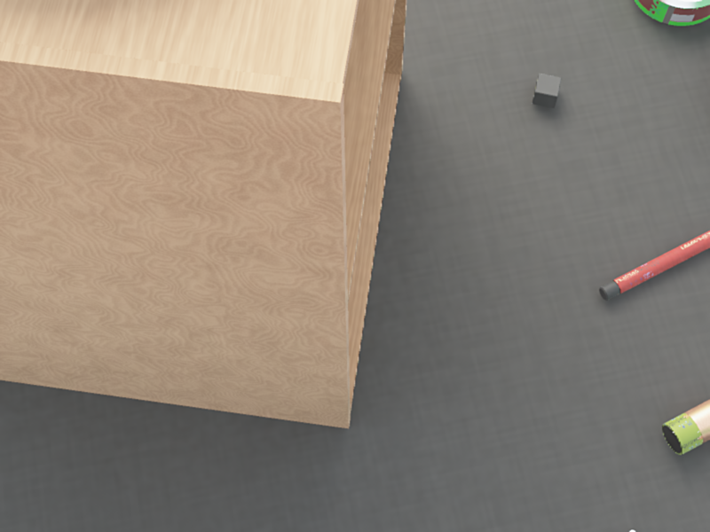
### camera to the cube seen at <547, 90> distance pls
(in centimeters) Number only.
98.3

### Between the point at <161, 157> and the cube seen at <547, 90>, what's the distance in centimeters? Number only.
54.3

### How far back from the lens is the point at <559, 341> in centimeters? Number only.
91.5

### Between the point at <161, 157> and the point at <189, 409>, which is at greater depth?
point at <189, 409>

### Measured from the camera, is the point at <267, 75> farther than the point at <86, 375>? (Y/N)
N

